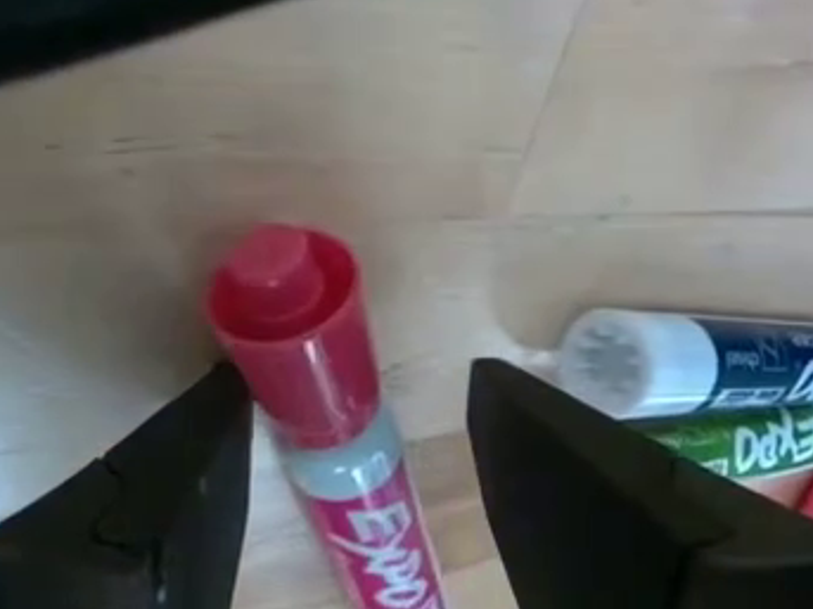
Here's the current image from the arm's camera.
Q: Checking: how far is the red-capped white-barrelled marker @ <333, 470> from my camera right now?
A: 96 mm.
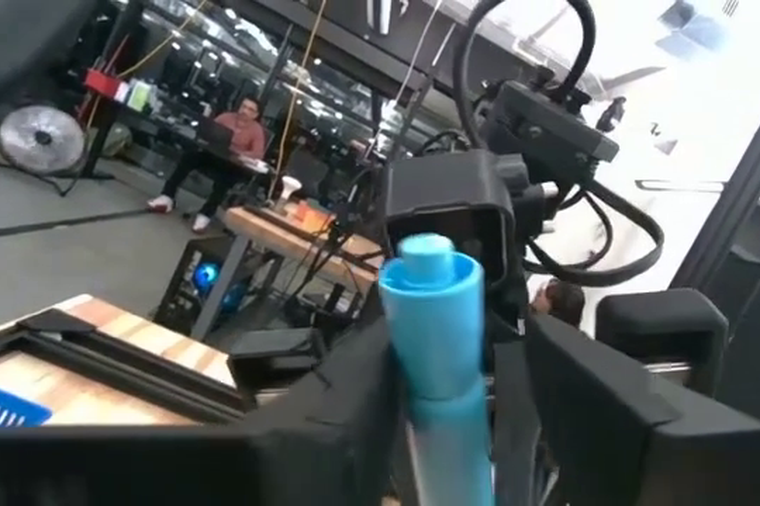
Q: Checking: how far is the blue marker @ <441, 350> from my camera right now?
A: 81 mm.
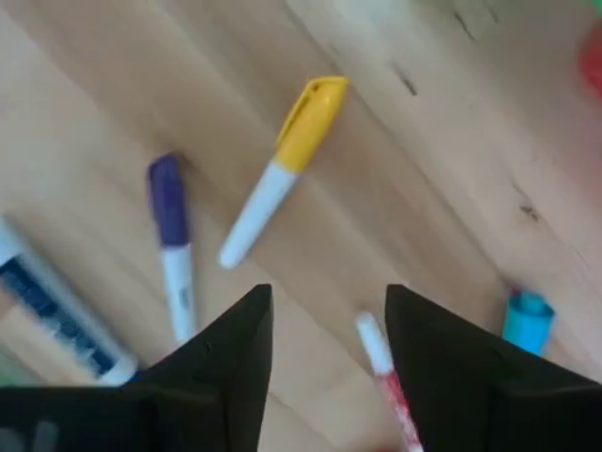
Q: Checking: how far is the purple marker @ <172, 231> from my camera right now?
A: 164 mm.
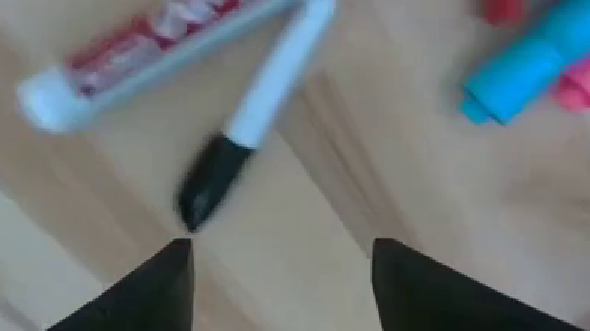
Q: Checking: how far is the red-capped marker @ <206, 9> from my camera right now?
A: 123 mm.
